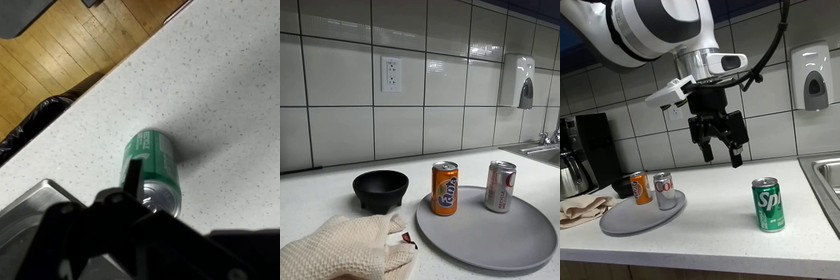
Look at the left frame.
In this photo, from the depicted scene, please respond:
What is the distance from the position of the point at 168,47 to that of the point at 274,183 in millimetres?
209

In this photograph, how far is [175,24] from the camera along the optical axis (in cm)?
27.3

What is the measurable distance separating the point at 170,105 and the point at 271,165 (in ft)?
0.47

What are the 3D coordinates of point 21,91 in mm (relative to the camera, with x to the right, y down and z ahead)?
(-487, -202, 1229)

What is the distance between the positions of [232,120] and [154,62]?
106 mm

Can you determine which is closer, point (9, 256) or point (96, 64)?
point (9, 256)

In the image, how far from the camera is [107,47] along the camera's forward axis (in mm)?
1126

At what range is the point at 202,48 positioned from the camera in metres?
0.28

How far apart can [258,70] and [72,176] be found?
0.24 meters

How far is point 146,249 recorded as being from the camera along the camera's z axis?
95 mm

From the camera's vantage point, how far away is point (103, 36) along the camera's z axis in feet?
3.64

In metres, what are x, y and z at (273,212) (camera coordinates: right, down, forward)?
(0.174, 0.095, 0.358)

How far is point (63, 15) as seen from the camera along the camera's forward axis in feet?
3.56

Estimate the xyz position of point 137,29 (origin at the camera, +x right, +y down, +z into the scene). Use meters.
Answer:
(-0.009, -0.421, 1.085)

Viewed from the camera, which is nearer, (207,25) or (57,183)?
(207,25)

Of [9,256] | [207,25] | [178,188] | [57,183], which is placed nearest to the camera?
[178,188]

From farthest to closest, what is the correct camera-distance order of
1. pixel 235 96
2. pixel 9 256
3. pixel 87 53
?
pixel 87 53 > pixel 9 256 > pixel 235 96

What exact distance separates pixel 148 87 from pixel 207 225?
0.655ft

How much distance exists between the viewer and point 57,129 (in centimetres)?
32.7

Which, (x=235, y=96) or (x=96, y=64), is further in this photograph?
(x=96, y=64)

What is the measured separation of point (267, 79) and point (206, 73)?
0.212 feet

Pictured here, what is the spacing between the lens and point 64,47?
1.14 m

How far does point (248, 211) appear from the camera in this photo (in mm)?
360
